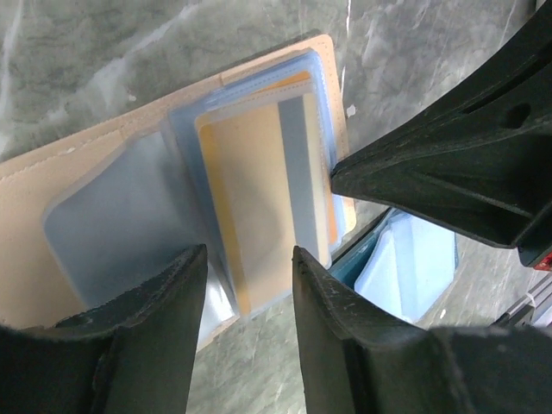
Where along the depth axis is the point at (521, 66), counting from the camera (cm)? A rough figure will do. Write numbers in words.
Twelve centimetres
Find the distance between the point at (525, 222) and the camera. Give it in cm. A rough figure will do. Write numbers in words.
Fifteen centimetres
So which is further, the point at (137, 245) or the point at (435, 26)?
The point at (435, 26)
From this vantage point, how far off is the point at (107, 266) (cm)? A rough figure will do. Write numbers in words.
Thirteen centimetres
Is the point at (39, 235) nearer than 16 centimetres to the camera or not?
Yes
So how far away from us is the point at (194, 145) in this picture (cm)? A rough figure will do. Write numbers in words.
Thirteen centimetres
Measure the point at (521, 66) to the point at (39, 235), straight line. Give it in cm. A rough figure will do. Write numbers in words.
Sixteen centimetres
